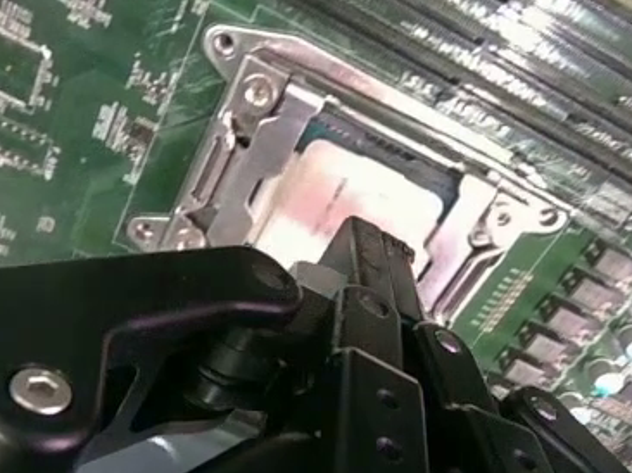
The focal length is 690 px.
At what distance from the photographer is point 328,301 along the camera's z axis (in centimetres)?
12.9

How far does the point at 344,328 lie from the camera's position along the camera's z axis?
0.370 feet

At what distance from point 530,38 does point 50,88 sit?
0.12 meters

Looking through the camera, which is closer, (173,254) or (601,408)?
(173,254)

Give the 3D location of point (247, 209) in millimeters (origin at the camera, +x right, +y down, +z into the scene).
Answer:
(-18, -7, 180)

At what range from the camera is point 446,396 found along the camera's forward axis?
0.359 ft

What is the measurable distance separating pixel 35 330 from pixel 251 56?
0.10 meters

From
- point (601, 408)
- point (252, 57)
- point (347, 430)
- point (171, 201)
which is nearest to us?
point (347, 430)

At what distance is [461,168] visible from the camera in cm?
17.6

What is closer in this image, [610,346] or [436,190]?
[436,190]

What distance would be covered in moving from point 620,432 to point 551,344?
50 mm

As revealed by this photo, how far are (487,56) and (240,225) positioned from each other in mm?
74

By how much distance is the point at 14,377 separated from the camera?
72 millimetres

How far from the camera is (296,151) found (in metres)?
0.17

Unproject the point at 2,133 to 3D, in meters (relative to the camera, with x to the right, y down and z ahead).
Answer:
(-0.082, -0.027, 0.182)

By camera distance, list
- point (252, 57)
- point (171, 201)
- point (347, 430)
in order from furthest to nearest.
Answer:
point (171, 201), point (252, 57), point (347, 430)

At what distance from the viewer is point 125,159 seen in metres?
0.18

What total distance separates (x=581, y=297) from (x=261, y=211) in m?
0.09

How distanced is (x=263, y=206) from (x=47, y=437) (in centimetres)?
11.6

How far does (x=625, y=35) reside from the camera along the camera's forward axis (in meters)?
0.16

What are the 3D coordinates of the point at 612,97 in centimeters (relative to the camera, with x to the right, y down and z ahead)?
(7.2, -3.4, 16.9)

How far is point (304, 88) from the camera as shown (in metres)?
0.17

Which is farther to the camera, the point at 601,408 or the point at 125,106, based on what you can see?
the point at 601,408
